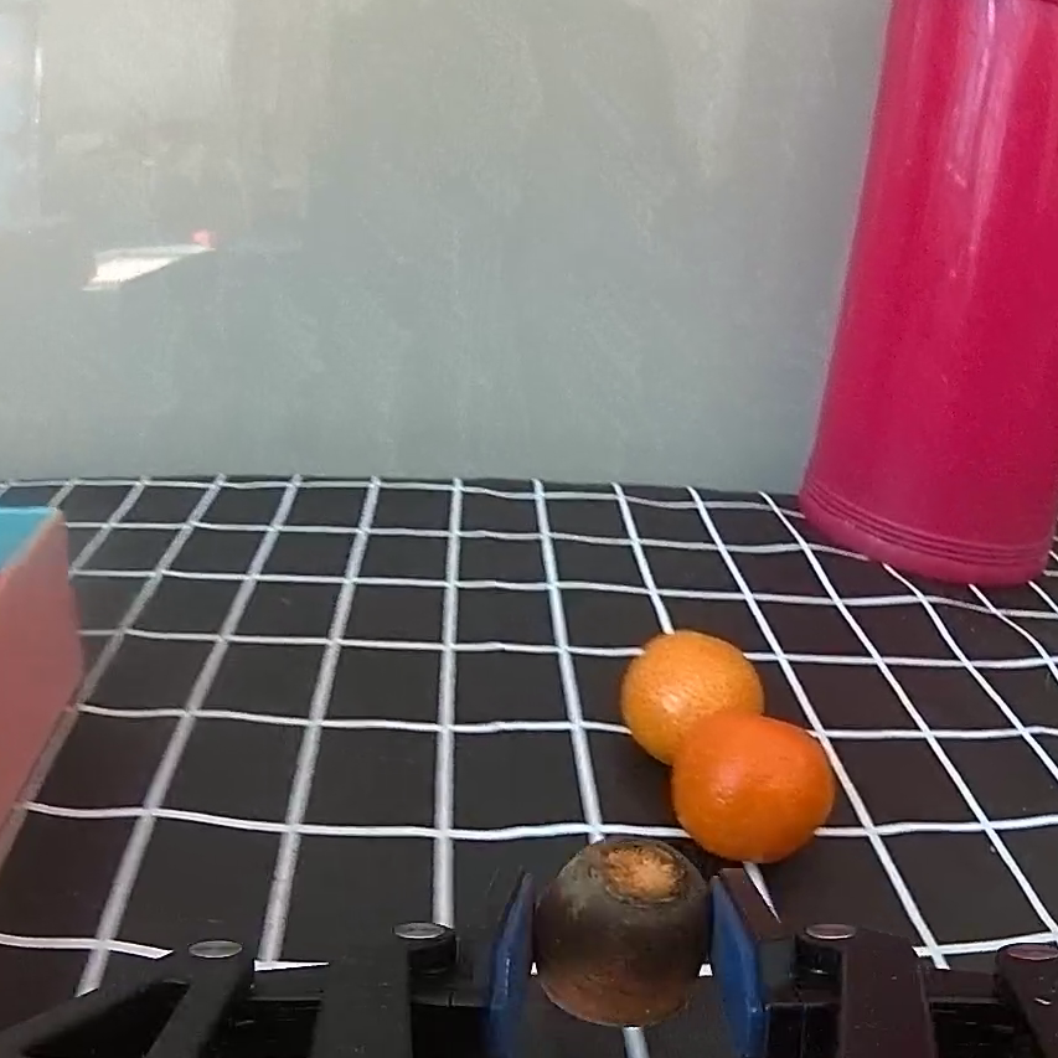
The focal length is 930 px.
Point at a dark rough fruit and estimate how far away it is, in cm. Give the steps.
Position in the image: (620, 928)
Endpoints: (621, 840), (621, 1025)
Apparent size = 1025 - 840 = 185 px
True size ≈ 2.7 cm
Distance from the camera = focal length * true size / apparent size = 930 * 2.7 / 185 = 13.6 cm
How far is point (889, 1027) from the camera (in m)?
0.08
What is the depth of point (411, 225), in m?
0.40
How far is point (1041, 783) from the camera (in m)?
0.27
